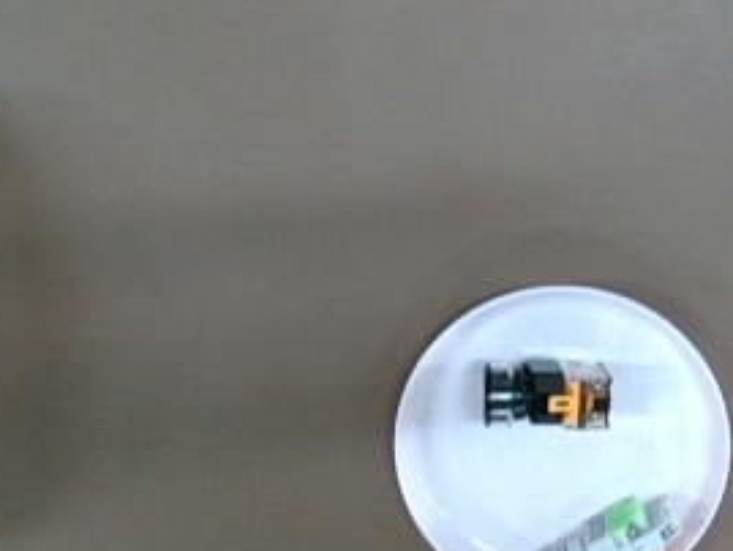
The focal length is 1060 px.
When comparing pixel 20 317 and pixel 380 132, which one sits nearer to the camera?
pixel 380 132

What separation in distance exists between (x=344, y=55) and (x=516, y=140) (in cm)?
10.1

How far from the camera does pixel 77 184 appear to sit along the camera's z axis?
0.612m

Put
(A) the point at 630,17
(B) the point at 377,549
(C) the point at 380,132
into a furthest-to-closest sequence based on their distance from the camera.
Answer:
(B) the point at 377,549
(C) the point at 380,132
(A) the point at 630,17

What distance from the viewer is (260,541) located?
63.0cm

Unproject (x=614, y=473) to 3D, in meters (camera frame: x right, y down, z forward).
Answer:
(0.139, 0.112, 0.580)

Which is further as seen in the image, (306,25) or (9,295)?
(9,295)

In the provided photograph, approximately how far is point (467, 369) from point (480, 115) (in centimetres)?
13.9

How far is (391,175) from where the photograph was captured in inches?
22.75

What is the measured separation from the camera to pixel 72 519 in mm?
649

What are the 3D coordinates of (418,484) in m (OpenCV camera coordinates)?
(0.030, 0.117, 0.595)

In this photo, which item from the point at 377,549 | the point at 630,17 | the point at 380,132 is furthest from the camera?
the point at 377,549

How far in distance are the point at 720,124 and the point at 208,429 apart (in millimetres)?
333

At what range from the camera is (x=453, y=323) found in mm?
586

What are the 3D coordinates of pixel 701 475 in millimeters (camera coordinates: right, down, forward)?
(187, 113, 568)

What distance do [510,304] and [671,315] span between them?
0.089 metres

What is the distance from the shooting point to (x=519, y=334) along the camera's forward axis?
0.575 meters

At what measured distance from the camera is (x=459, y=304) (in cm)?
58.3

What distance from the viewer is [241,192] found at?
1.953 feet

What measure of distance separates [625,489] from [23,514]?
1.152 feet

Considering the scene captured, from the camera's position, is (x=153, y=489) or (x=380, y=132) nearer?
(x=380, y=132)

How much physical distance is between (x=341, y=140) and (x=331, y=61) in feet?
0.137

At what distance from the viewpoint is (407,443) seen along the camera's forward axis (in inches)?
23.19
